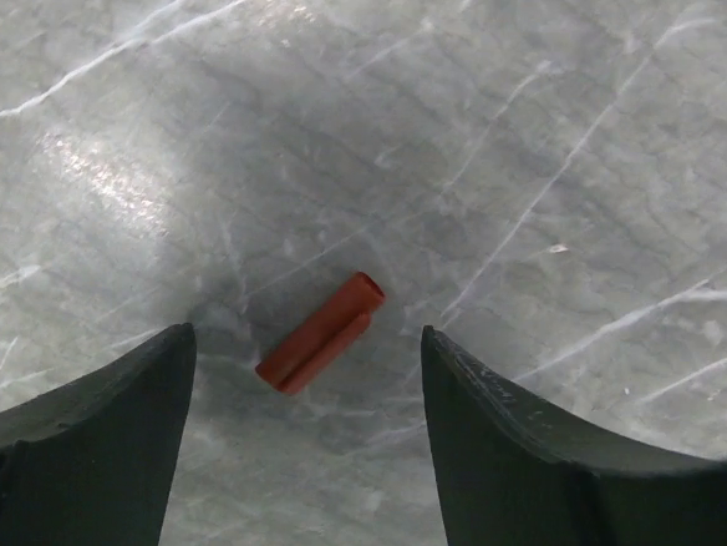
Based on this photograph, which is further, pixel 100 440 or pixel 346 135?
pixel 346 135

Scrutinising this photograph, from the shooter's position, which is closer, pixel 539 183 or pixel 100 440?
pixel 100 440

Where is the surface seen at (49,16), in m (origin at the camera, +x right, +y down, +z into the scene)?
(-0.074, -0.060, 0.121)

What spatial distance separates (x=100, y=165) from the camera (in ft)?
0.44

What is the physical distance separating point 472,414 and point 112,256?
10.2 cm

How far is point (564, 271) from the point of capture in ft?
0.52

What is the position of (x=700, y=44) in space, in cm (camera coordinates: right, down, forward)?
(8.5, -5.8, 14.0)

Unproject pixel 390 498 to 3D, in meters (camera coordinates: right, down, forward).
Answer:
(0.009, 0.075, 0.179)

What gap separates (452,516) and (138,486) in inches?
2.54

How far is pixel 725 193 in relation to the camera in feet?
0.51

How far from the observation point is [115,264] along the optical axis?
0.467ft

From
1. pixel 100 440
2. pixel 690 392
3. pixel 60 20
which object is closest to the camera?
pixel 100 440

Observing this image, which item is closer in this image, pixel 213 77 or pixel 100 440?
pixel 100 440

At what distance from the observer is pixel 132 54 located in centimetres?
12.6

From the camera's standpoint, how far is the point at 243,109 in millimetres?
133

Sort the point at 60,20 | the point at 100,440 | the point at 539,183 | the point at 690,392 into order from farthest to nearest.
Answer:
the point at 690,392 → the point at 539,183 → the point at 60,20 → the point at 100,440

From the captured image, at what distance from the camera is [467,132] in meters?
0.14

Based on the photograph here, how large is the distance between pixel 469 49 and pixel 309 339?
3.43 inches

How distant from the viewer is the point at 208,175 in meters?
0.14

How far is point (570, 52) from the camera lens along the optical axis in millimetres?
137

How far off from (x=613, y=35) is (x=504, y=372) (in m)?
0.10

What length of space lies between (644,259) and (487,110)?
0.07 m

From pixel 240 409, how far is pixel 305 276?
0.156 ft
